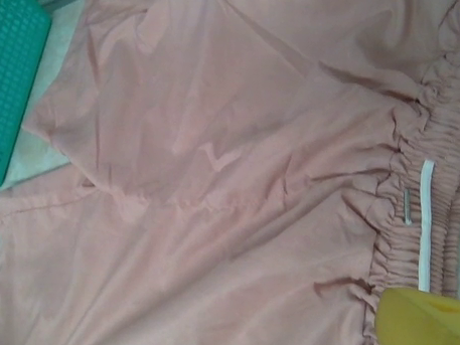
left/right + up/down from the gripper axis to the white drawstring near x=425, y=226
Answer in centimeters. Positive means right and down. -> (+15.3, +7.3)
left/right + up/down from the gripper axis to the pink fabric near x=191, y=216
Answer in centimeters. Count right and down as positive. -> (+1.0, +12.9)
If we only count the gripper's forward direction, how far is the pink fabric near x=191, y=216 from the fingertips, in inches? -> 9.0
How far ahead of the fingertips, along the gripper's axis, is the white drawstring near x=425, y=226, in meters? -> 0.134
